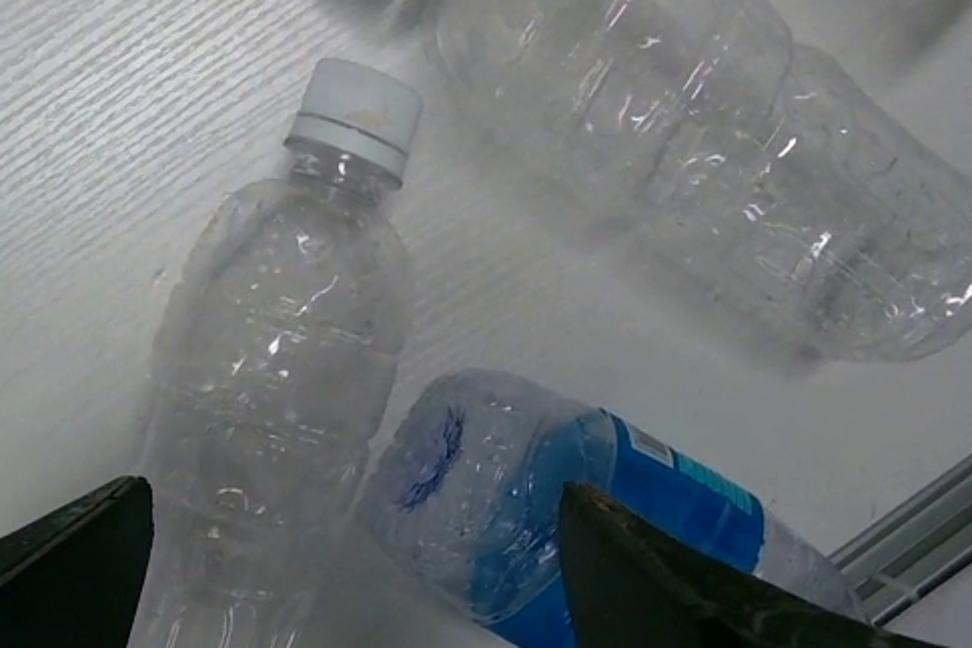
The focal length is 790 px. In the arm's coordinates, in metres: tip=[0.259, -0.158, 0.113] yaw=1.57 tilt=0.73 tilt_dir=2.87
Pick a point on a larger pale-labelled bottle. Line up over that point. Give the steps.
Larger pale-labelled bottle: at (598, 47)
Spot straight below the gripper: (312, 438)
Gap right in the picture ≈ 0.079 m
Gap up in the picture ≈ 0.099 m
Picture right, in the arm's axes = (cos(yaw), sin(yaw)) = (cos(1.57), sin(1.57)) = (0.001, 1.000)
Picture up, in the arm's axes = (-sin(yaw), cos(yaw)) = (-1.000, 0.001)
Move = gap right * picture right + gap up * picture up = 0.079 * (0.001, 1.000) + 0.099 * (-1.000, 0.001) = (-0.099, 0.079) m
Goal = tip + move = (0.259, -0.158) + (-0.099, 0.079) = (0.160, -0.079) m
Length of the move = sqrt((-0.099)^2 + 0.079^2) = 0.127 m
Lined up to begin with (within 0.02 m)? 0.127 >= 0.02, so no
